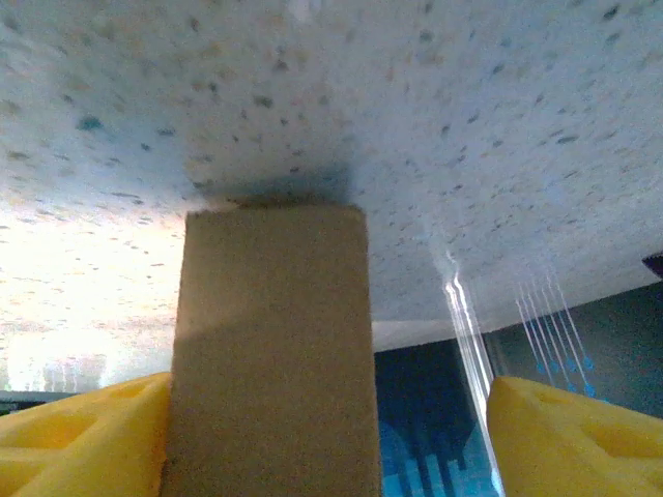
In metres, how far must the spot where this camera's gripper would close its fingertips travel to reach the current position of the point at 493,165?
0.072

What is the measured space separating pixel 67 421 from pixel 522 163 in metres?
0.119

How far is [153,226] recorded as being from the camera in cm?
10.5

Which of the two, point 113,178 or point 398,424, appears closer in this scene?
point 113,178

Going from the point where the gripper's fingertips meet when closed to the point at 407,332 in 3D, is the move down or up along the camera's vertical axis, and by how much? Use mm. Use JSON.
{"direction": "down", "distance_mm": 76}

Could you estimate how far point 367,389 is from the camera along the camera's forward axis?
0.078 meters

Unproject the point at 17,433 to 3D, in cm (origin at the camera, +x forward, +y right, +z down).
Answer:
(6.4, -5.0, 3.0)

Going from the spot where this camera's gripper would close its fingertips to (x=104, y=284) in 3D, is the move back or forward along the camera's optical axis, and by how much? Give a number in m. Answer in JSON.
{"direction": "forward", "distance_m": 0.047}

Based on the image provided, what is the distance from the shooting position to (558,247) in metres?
0.217

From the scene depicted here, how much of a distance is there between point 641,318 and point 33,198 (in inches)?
25.12

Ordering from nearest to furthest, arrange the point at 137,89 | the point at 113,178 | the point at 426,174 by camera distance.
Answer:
the point at 137,89
the point at 113,178
the point at 426,174

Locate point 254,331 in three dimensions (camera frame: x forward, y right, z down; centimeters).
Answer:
(8.4, -1.6, 1.7)

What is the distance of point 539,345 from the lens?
27.76 inches

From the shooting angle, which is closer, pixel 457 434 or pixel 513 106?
pixel 513 106

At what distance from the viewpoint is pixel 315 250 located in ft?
0.286

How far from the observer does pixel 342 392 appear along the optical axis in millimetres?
79

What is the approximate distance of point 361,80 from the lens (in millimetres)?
68

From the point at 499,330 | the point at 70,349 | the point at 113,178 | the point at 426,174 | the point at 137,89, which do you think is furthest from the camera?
the point at 499,330

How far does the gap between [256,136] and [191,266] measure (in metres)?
0.032

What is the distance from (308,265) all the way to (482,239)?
0.112m

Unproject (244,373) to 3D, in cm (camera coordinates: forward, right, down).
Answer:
(8.1, -1.7, 2.5)

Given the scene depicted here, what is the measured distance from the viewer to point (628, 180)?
137mm

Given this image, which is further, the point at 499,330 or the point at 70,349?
the point at 499,330

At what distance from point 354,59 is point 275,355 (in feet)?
0.187

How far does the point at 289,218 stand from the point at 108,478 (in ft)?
0.186

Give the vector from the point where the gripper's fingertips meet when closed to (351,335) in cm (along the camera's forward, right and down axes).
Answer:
(-1.2, 0.3, -1.7)

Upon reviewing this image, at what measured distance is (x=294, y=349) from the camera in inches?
3.23
